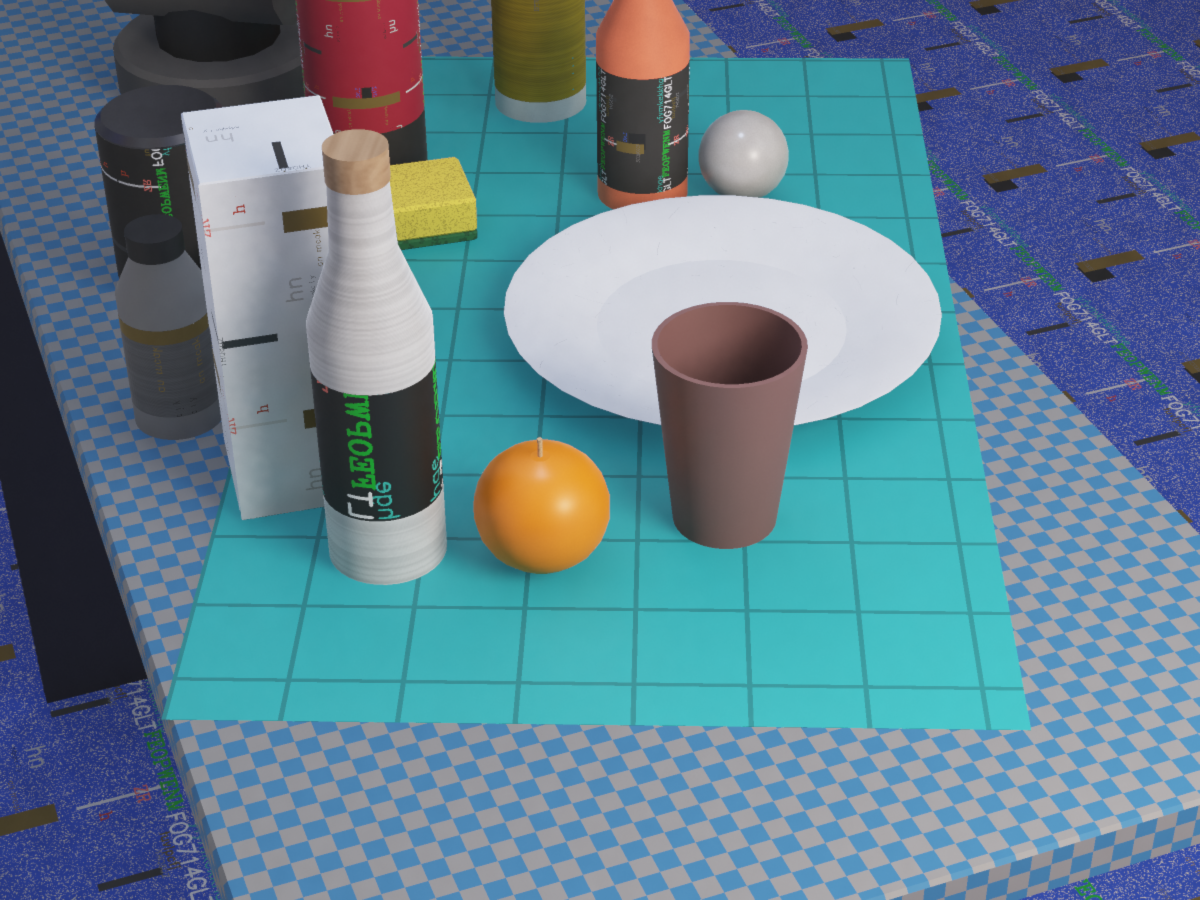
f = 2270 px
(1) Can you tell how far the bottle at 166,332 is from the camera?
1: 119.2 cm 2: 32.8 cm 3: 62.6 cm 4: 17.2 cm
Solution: 1: 119.2 cm
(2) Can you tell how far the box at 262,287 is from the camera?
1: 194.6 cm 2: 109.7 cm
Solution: 2: 109.7 cm
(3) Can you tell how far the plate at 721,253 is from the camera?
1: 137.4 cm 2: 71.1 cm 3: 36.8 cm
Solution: 1: 137.4 cm
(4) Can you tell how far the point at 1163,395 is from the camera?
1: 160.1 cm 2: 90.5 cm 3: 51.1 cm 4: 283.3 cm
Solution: 4: 283.3 cm
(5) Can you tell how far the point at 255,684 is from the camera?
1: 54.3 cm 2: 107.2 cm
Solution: 2: 107.2 cm
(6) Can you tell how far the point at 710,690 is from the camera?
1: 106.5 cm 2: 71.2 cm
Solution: 1: 106.5 cm
